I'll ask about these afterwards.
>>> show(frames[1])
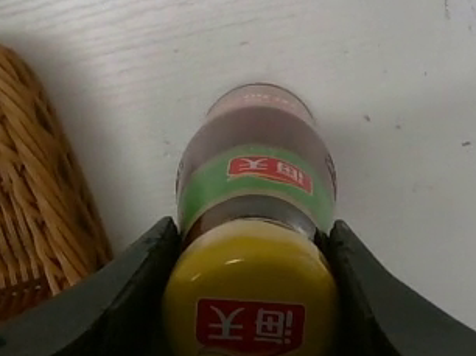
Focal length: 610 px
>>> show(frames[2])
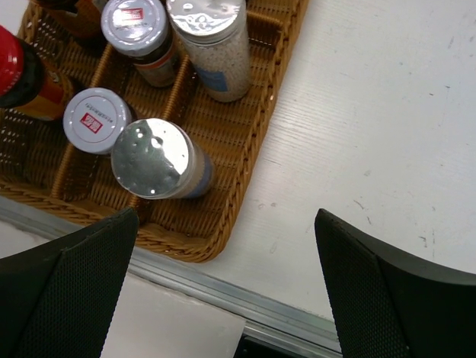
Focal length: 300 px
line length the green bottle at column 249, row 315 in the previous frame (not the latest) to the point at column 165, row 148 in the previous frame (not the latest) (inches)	7.4
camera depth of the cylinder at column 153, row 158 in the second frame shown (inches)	8.2
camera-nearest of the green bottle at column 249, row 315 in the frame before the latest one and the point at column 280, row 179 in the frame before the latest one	green bottle at column 249, row 315 in the frame before the latest one
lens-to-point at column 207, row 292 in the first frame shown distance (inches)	4.4
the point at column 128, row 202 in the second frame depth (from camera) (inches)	14.4
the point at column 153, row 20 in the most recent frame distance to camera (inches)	10.9
